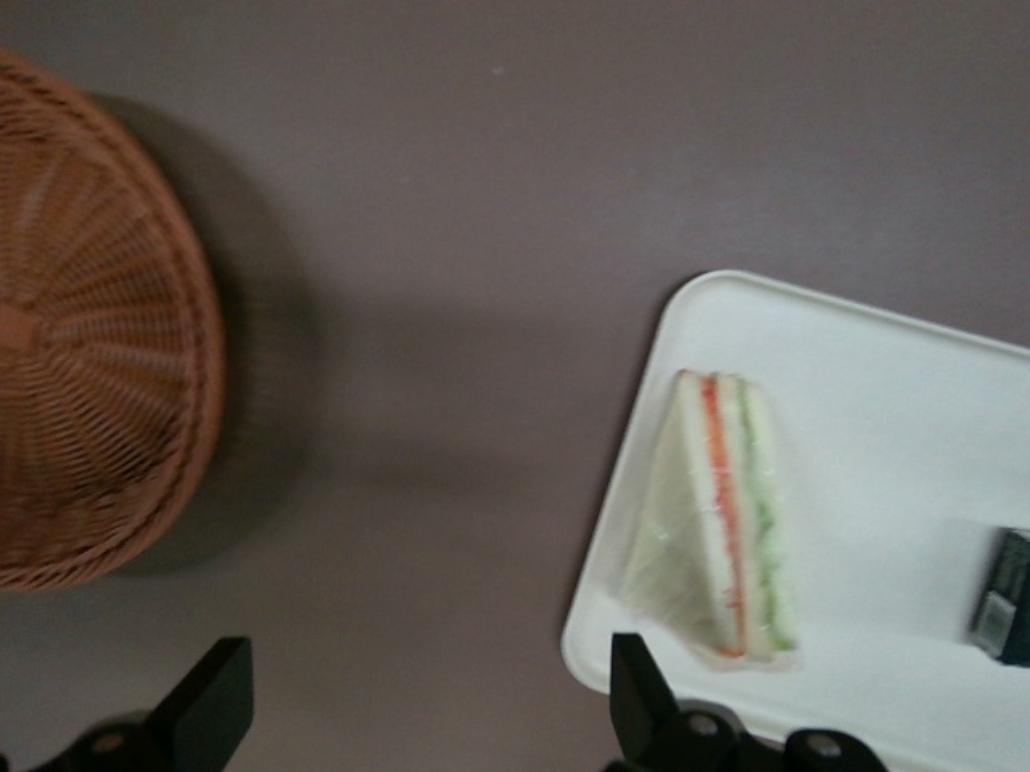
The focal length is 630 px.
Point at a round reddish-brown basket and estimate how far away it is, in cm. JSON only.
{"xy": [113, 353], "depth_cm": 36.5}
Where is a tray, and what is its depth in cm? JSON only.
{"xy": [903, 417], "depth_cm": 34.5}
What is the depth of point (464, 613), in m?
0.396
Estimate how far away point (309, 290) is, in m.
0.362
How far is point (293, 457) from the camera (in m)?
0.384
